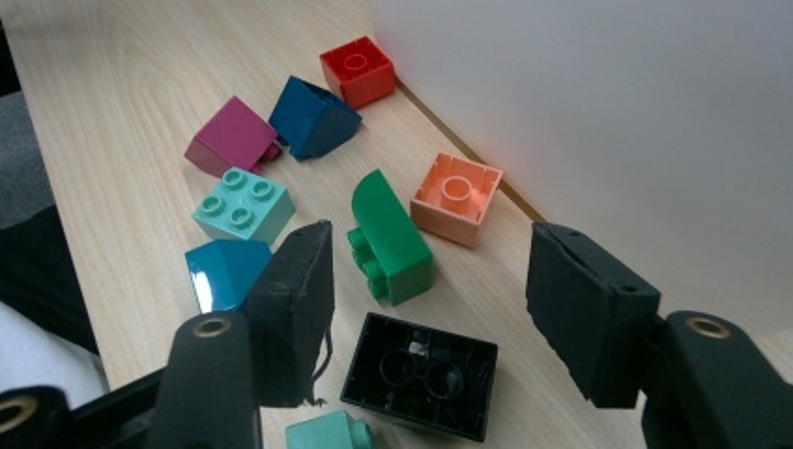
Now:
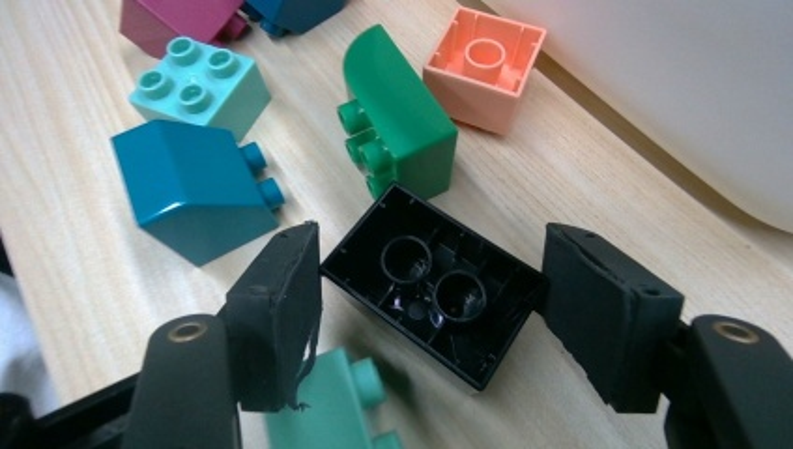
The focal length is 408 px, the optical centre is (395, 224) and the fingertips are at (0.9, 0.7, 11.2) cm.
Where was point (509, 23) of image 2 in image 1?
[475, 165]
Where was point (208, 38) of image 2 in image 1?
[251, 165]
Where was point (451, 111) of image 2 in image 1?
[433, 230]
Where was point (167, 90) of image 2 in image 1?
[221, 210]
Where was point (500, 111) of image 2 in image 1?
[468, 232]
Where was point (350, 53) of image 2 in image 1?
[357, 191]
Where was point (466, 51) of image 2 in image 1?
[443, 186]
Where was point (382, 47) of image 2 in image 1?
[379, 188]
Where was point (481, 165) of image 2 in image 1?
[455, 270]
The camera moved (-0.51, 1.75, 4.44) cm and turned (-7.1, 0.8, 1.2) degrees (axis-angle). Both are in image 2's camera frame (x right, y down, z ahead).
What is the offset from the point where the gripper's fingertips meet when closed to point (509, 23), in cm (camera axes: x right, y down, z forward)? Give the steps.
Match in image 1: (475, 165)
Lens distortion: small
Without the rotation = (475, 165) rotated by (7.1, -0.8, -1.2) degrees = (469, 111)
Parallax in y = 111 − 23 = 88 px
Pixels from centre = 111 − 224 = -113 px
Depth = (focal length × move down − pixels from centre × move ahead) / parallax = (408 × 1.75 − (-113) × 4.44) / 88 = (714 − (-501.72)) / 88 = 1215.72 / 88 = 13.8 cm
Right of the camera = (x − centre x) × depth / focal length = (509 − 395) × 13.8 / 408 = 3.9 cm
Down from the camera = (y − centre y) × depth / focal length = (23 − 224) × 13.8 / 408 = -6.8 cm
Offset = (right, down, depth) − fingertips = (3.9, -6.8, 13.8) − (0.9, 0.7, 11.2) = (3.0, -7.5, 2.6) cm
Would the fingertips close on that exact spot? no
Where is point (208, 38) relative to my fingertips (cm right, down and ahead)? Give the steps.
Match in image 1: (251, 165)
Lens distortion: small
Without the rotation = (251, 165) rotated by (7.1, -0.8, -1.2) degrees = (239, 115)
Parallax in y = 115 − 38 = 77 px
Pixels from centre = 115 − 224 = -109 px
Depth = (focal length × move down − pixels from centre × move ahead) / parallax = (408 × 1.75 − (-109) × 4.44) / 77 = (714 − (-483.96)) / 77 = 1197.96 / 77 = 15.6 cm
Right of the camera = (x − centre x) × depth / focal length = (208 − 395) × 15.6 / 408 = -7.1 cm
Down from the camera = (y − centre y) × depth / focal length = (38 − 224) × 15.6 / 408 = -7.1 cm
Offset = (right, down, depth) − fingertips = (-7.1, -7.1, 15.6) − (0.9, 0.7, 11.2) = (-8.0, -7.8, 4.4) cm
Would the fingertips close on that exact spot? no
